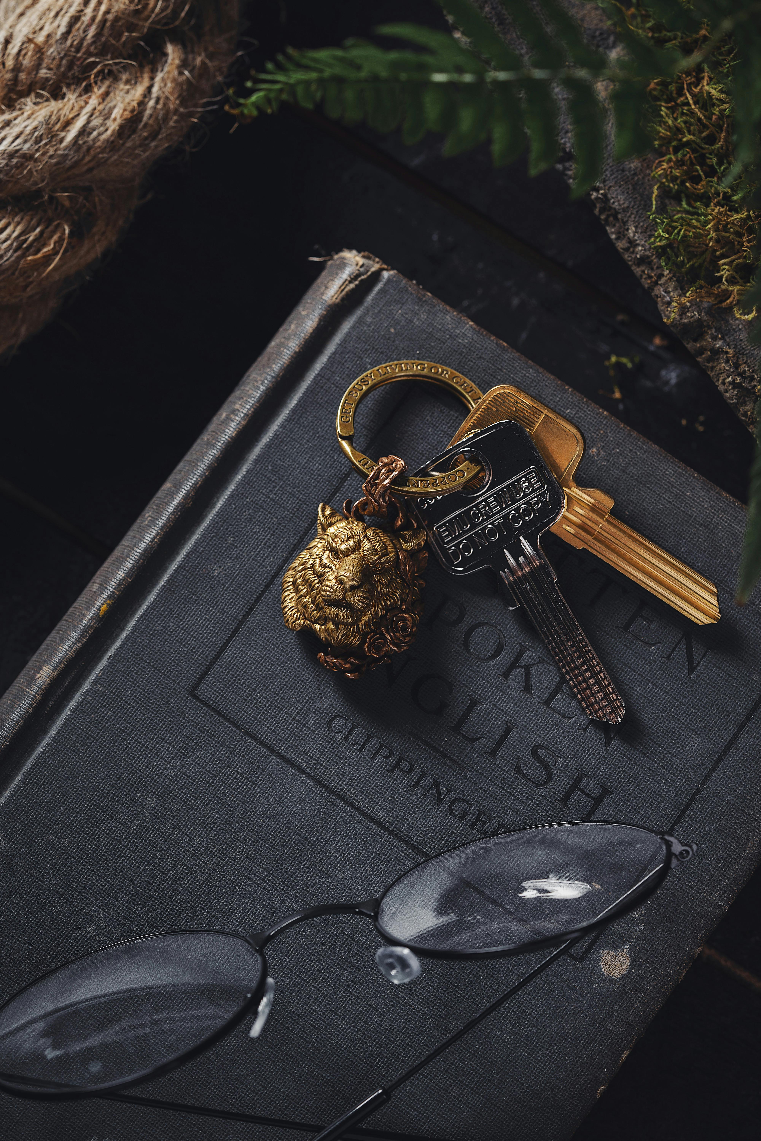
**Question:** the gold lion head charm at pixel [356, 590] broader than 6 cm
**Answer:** No.

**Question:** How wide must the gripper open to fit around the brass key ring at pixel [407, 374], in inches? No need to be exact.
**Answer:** 1 in.

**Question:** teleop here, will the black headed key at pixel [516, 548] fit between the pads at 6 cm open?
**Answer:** Yes.

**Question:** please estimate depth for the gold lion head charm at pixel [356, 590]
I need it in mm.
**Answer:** 196 mm.

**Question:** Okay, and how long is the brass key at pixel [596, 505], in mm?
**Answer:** 56 mm.

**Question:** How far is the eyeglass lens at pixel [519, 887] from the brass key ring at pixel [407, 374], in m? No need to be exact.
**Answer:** 0.09 m.

